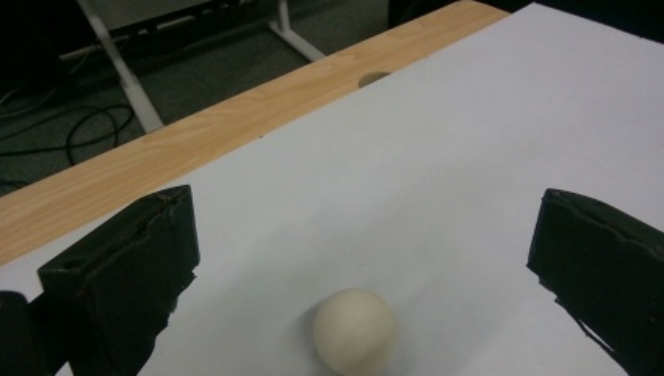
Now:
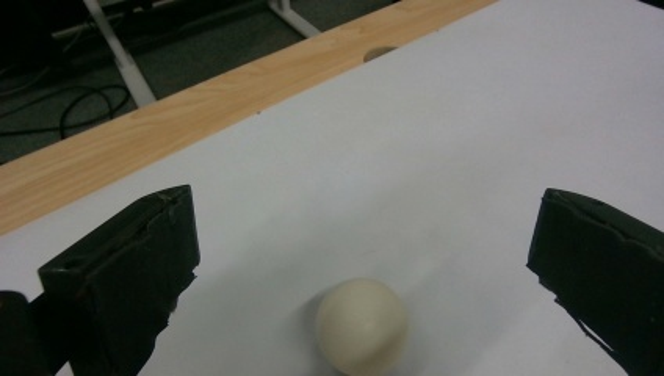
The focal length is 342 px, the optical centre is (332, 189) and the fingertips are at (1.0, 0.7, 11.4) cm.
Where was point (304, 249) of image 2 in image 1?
[302, 263]
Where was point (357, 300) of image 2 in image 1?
[350, 307]
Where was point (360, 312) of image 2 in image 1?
[353, 319]
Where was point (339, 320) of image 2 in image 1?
[333, 327]
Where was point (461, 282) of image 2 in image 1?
[453, 291]
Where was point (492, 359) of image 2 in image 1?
[482, 361]
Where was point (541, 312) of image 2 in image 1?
[533, 317]
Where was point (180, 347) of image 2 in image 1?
[182, 353]
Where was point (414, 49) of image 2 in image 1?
[406, 74]
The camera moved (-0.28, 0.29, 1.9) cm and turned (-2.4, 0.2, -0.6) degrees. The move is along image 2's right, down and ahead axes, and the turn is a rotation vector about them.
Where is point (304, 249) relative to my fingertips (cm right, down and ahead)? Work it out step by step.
Match in image 1: (302, 263)
Lens distortion: small
Without the rotation = (302, 263) rotated by (2.4, -0.2, 0.6) degrees = (300, 248)
Shift in x = 300 - 304 = -4 px, too small to triangulate
Depth ~ 19.1 cm
Right of the camera = (x - centre x) * depth / focal length = (304 - 332) * 19.1 / 342 = -1.6 cm
Down from the camera = (y - centre y) * depth / focal length = (249 - 189) * 19.1 / 342 = 3.4 cm
From the fingertips = (right, down, depth) - fingertips = (-1.6, 3.4, 19.1) - (1.0, 0.7, 11.4) = (-2.6, 2.7, 7.7) cm
Between the fingers? no
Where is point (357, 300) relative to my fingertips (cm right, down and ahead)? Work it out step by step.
Match in image 1: (350, 307)
Lens distortion: small, but the shift is too small to rely on once the turn is undone
Depth ~ 13.6 cm
Right of the camera = (x - centre x) * depth / focal length = (357 - 332) * 13.6 / 342 = 1.0 cm
Down from the camera = (y - centre y) * depth / focal length = (300 - 189) * 13.6 / 342 = 4.4 cm
From the fingertips = (right, down, depth) - fingertips = (1.0, 4.4, 13.6) - (1.0, 0.7, 11.4) = (0.0, 3.7, 2.2) cm
Between the fingers? no
